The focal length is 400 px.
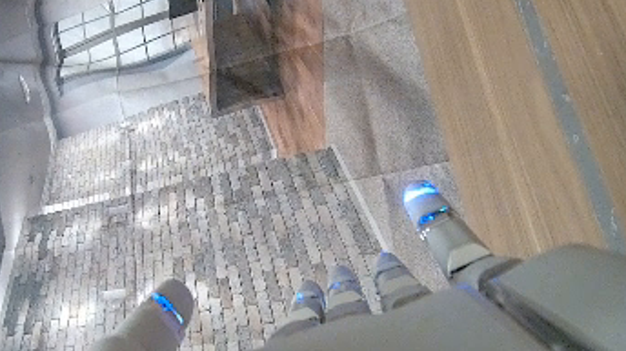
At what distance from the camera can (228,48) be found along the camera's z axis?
27.08 inches

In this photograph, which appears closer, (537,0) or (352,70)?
(537,0)

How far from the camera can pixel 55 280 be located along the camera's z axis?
24.47 inches

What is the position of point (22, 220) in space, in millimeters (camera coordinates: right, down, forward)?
(-540, 75, 661)

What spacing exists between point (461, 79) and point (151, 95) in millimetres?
483

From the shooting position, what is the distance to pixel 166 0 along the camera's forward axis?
2.422 ft

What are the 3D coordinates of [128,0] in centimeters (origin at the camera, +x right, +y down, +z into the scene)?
(-35.9, -31.0, 75.5)

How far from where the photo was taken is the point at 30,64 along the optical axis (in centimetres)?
74.7

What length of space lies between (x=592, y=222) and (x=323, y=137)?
38.4cm

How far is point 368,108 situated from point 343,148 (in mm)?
64

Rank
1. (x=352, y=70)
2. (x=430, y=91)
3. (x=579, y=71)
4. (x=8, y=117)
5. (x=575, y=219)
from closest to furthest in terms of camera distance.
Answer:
(x=579, y=71) < (x=575, y=219) < (x=430, y=91) < (x=352, y=70) < (x=8, y=117)

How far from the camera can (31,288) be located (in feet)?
2.048

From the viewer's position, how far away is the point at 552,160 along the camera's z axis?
0.307 meters

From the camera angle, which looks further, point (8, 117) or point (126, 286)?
point (8, 117)

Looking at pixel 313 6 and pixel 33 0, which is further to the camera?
pixel 33 0

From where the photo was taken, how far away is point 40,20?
2.554 feet

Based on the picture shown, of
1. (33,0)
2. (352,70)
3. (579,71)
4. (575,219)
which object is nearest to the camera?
(579,71)

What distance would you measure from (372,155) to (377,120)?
4.7 cm

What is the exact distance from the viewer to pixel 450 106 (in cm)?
50.7

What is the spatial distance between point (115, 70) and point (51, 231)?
0.975ft

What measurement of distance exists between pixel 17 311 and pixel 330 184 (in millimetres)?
582

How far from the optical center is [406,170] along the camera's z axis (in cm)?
58.7

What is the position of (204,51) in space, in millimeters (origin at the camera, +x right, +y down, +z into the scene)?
(-191, -195, 693)
